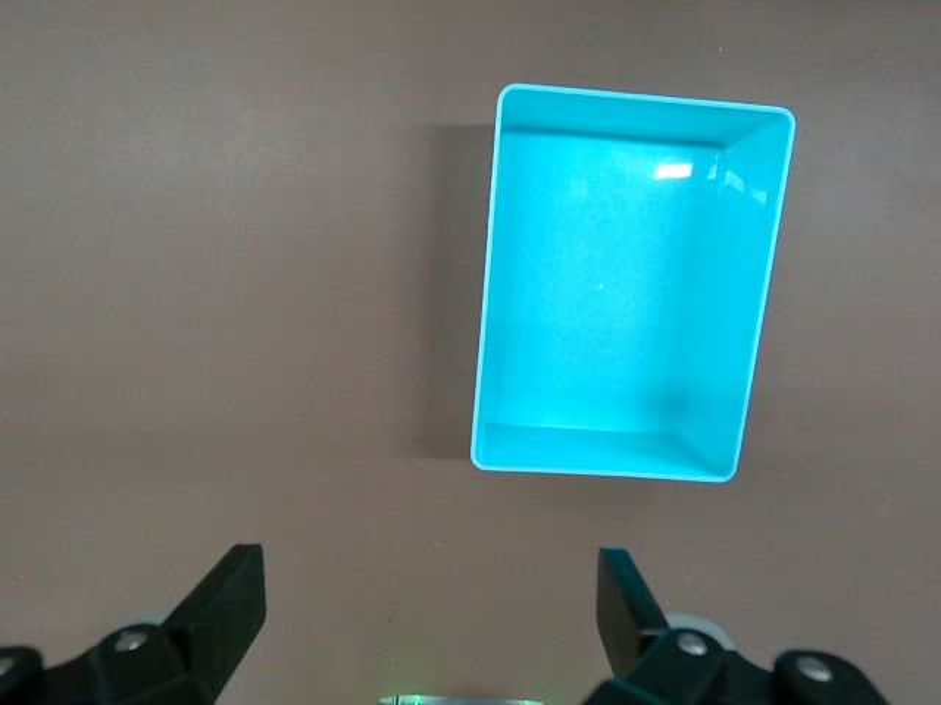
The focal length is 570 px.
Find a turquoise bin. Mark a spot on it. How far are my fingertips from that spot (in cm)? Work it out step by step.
Where the fingertips would meet: pixel (436, 561), depth ≈ 16.4 cm
Turquoise bin: pixel (635, 204), depth ≈ 56.1 cm
Forward = object depth − fingertip depth = 56.1 − 16.4 = 39.7 cm
Right of the fingertips ≈ 17.1 cm
Down from the fingertips ≈ -20.8 cm
Total distance = √(forward² + right² + down²) = √(39.7² + 17.1² + (-20.8)²) = 48.0 cm
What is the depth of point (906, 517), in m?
0.639
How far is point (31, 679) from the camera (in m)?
0.098
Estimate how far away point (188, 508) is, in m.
0.609
